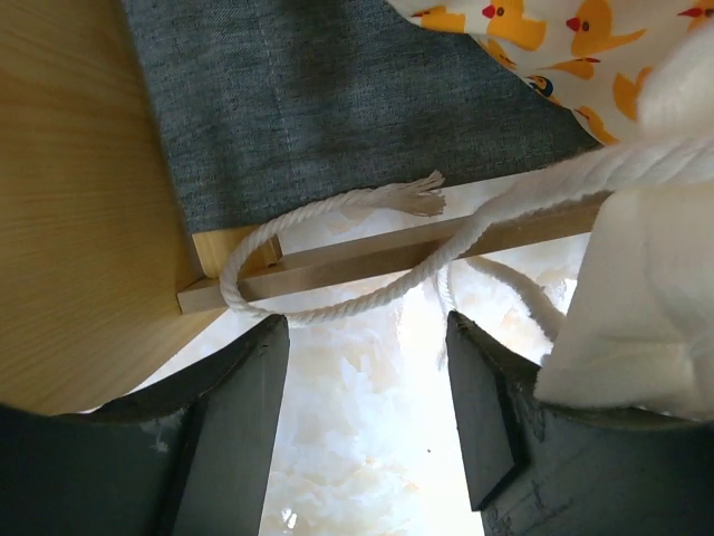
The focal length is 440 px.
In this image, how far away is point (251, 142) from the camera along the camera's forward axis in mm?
175

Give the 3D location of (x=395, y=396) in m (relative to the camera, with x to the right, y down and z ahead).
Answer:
(0.021, 0.082, 0.279)

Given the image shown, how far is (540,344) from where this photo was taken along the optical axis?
267 millimetres

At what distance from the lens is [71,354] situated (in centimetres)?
11.0

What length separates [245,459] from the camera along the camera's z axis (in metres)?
0.099

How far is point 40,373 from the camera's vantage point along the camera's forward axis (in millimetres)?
100

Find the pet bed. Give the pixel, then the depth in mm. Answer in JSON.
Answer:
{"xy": [314, 101], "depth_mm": 176}

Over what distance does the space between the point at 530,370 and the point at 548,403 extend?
0.019 metres

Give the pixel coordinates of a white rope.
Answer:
(336, 206)

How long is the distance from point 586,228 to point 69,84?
17.6 cm

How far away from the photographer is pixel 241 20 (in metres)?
0.169

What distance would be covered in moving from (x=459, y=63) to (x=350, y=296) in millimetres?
144

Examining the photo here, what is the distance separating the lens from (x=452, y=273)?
0.855 feet

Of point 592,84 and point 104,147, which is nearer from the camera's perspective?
point 592,84

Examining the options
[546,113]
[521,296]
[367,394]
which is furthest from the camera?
[367,394]

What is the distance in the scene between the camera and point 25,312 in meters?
0.100

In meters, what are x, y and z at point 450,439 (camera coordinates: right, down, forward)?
(0.057, 0.111, 0.283)

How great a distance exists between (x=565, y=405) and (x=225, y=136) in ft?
0.507

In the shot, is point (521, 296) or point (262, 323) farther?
point (521, 296)
